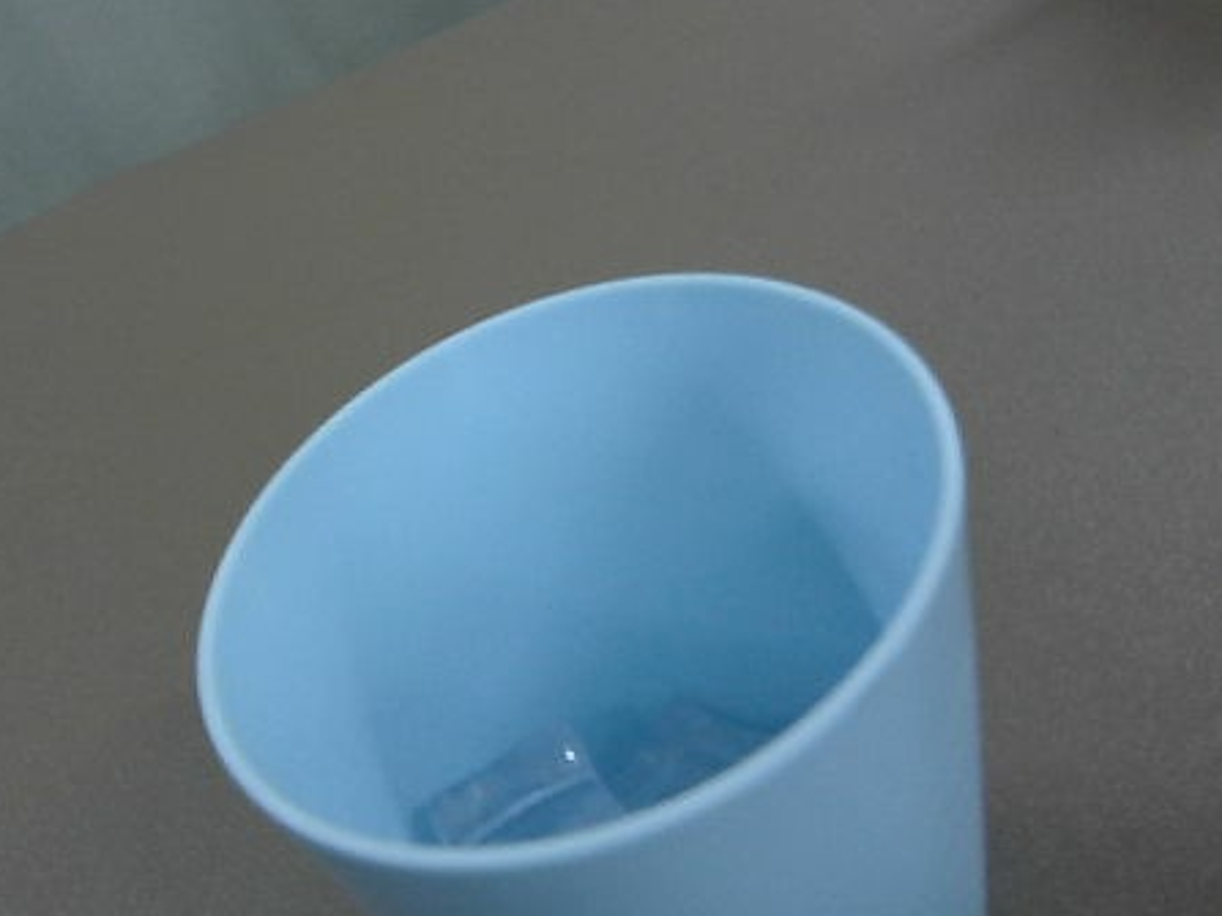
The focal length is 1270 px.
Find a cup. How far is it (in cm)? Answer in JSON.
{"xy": [583, 635], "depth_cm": 17.5}
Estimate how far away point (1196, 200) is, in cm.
26.8
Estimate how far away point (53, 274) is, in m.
0.457
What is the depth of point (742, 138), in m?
0.363
